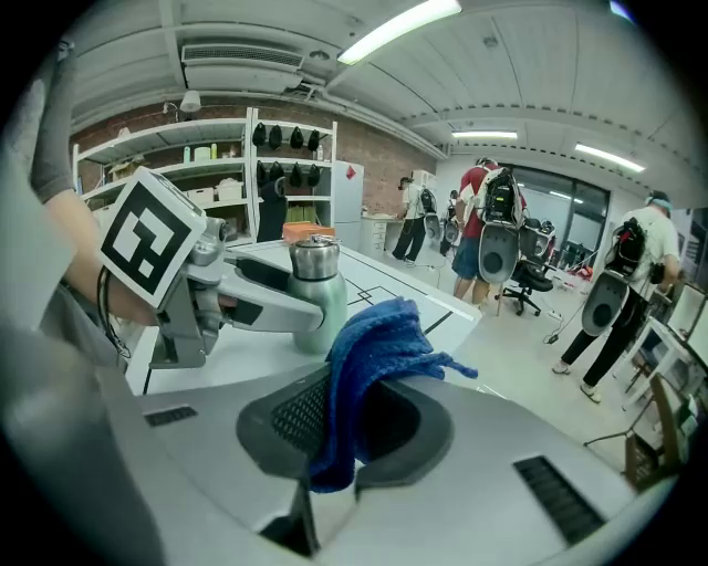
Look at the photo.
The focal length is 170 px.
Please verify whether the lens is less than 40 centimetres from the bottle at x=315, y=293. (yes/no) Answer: Yes
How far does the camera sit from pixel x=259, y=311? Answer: 12 centimetres
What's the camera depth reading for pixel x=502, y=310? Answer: 167 centimetres
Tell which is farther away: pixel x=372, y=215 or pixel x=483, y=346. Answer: Pixel x=372, y=215
